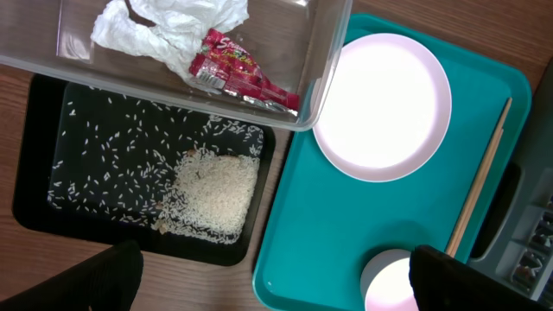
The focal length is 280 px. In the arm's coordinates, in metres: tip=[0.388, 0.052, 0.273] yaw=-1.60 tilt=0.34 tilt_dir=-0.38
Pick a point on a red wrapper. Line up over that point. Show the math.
Red wrapper: pixel (225, 68)
Spot straight below the gripper: (251, 152)
Gap right in the picture ≈ -0.030 m
Gap up in the picture ≈ 0.101 m
Picture right, in the arm's axes = (cos(yaw), sin(yaw)) = (cos(-1.60), sin(-1.60)) = (-0.029, -1.000)
Picture up, in the arm's axes = (-sin(yaw), cos(yaw)) = (1.000, -0.029)
Move = gap right · picture right + gap up · picture up = -0.030 · (-0.029, -1.000) + 0.101 · (1.000, -0.029) = (0.102, 0.027) m
Goal = tip + move = (0.388, 0.052) + (0.102, 0.027) = (0.490, 0.079) m
Length of the move = √(0.102² + 0.027²) = 0.106 m
Lined up before moving (within 0.02 m)? 0.106 ≥ 0.02, so no
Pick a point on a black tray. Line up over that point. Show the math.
Black tray: pixel (91, 227)
Spot straight below the gripper: (251, 152)
Gap right in the picture ≈ -0.204 m
Gap up in the picture ≈ -0.097 m
Picture right, in the arm's axes = (cos(yaw), sin(yaw)) = (cos(-1.60), sin(-1.60)) = (-0.029, -1.000)
Picture up, in the arm's axes = (-sin(yaw), cos(yaw)) = (1.000, -0.029)
Move = gap right · picture right + gap up · picture up = -0.204 · (-0.029, -1.000) + (-0.097) · (1.000, -0.029) = (-0.091, 0.207) m
Goal = tip + move = (0.388, 0.052) + (-0.091, 0.207) = (0.297, 0.259) m
Length of the move = √((-0.091)² + 0.207²) = 0.226 m
Lined up before moving (within 0.02 m)? 0.226 ≥ 0.02, so no
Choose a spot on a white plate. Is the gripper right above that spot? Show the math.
White plate: pixel (381, 128)
Spot straight below the gripper: (251, 152)
Gap right in the picture ≈ 0.173 m
Gap up in the picture ≈ 0.033 m
Picture right, in the arm's axes = (cos(yaw), sin(yaw)) = (cos(-1.60), sin(-1.60)) = (-0.029, -1.000)
Picture up, in the arm's axes = (-sin(yaw), cos(yaw)) = (1.000, -0.029)
Move = gap right · picture right + gap up · picture up = 0.173 · (-0.029, -1.000) + 0.033 · (1.000, -0.029) = (0.028, -0.174) m
Goal = tip + move = (0.388, 0.052) + (0.028, -0.174) = (0.416, -0.122) m
Length of the move = √(0.028² + (-0.174)²) = 0.176 m
Lined up (within 0.02 m)? 0.176 ≥ 0.02, so no
